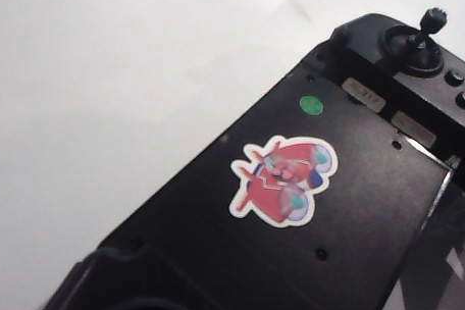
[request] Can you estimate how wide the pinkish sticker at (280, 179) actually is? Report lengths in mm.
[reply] About 36 mm
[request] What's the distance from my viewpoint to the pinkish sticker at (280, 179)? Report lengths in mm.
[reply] About 175 mm
